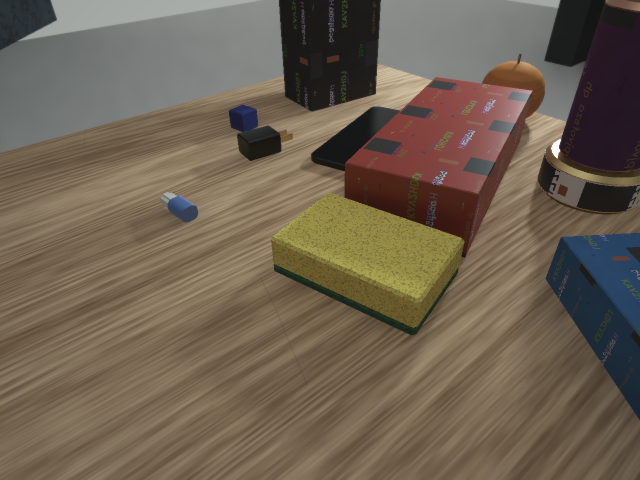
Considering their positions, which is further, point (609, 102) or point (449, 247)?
point (609, 102)

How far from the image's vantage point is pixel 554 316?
11.62 inches

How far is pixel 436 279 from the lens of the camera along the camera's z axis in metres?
0.282

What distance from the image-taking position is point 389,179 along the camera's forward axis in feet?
1.108

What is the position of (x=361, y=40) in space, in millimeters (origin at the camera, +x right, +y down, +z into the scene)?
(51, -244, 563)

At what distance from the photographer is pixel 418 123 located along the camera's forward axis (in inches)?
15.88

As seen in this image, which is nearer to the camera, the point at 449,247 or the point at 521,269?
the point at 449,247

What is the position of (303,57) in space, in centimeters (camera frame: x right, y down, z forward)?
(-2.0, -21.7, 54.6)

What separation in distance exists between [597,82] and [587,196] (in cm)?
8.9

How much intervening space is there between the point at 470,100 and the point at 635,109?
145 mm

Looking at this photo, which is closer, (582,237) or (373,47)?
(582,237)

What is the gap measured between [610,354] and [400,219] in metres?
0.150

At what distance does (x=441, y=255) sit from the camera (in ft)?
0.977

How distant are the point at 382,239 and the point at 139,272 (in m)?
0.178

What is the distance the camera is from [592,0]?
2.752 metres

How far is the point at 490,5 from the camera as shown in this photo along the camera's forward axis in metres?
4.562

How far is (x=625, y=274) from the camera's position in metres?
0.269
